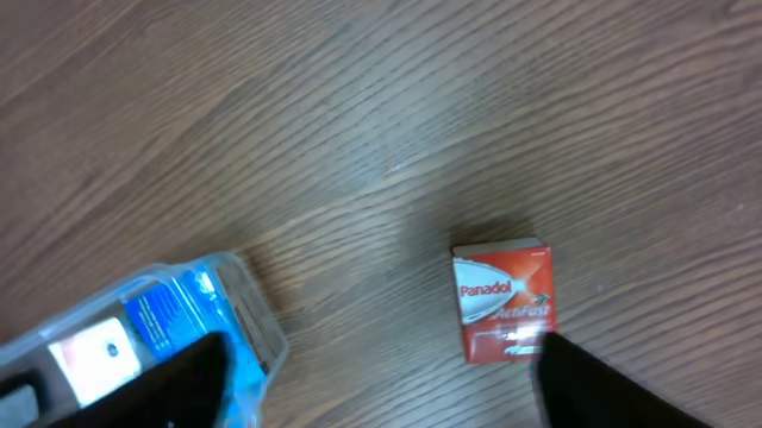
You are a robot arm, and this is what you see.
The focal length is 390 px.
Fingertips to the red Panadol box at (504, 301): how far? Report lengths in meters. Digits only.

0.217

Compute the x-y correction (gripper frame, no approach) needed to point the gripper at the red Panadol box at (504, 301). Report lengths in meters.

0.093 right; 0.109 down

